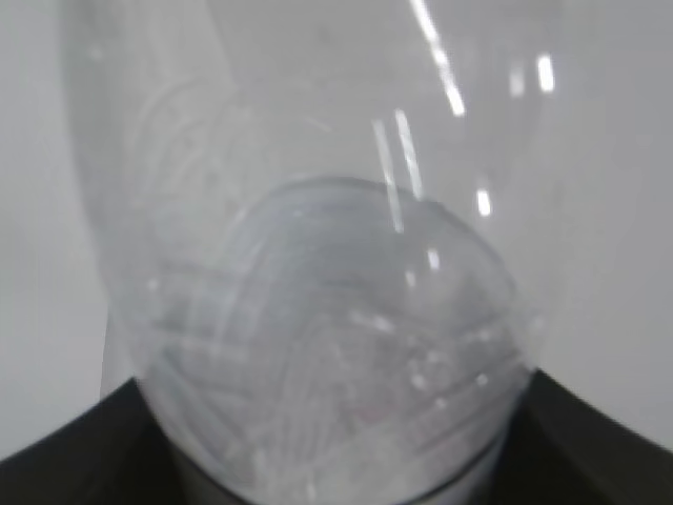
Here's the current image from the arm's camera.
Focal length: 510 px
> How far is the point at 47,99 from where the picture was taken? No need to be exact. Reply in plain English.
Along the camera's viewing axis, the point at 47,99 is 48 cm out.
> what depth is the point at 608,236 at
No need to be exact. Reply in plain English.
In camera coordinates, the point at 608,236 has a depth of 35 cm.
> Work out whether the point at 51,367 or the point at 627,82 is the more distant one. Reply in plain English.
Looking at the point at 51,367 and the point at 627,82, the one further back is the point at 51,367.
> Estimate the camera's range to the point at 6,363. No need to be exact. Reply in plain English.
The camera's distance to the point at 6,363 comes out to 38 cm.
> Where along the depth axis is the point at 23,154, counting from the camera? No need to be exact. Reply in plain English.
Measured from the camera, the point at 23,154 is 44 cm away.
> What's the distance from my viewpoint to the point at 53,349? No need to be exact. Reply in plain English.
Seen from the camera, the point at 53,349 lies at a depth of 43 cm.
